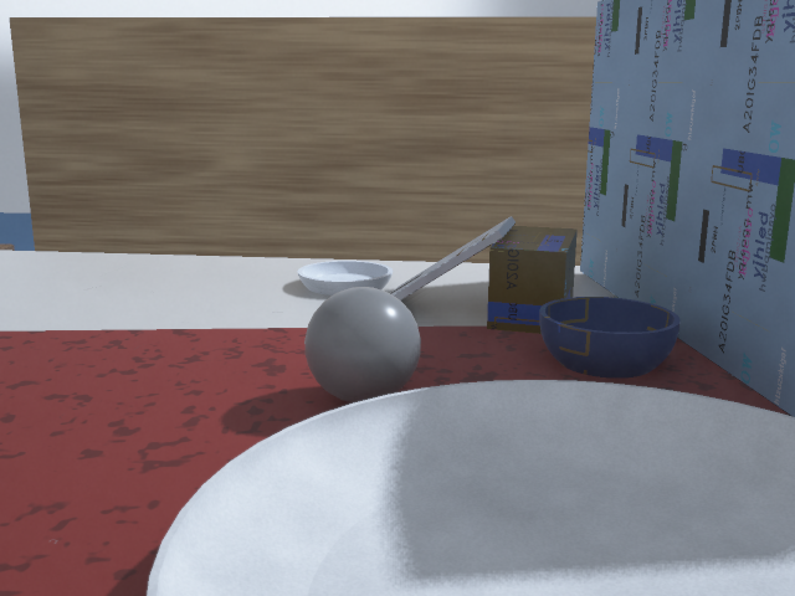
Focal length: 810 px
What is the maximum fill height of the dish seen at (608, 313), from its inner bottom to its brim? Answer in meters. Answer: 0.016 metres
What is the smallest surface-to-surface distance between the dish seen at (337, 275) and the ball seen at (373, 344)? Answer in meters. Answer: 0.122 metres
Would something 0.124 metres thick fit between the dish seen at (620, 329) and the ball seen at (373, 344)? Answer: no
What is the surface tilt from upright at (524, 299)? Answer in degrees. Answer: 0 degrees
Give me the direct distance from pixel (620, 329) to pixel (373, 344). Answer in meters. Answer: 0.129 metres
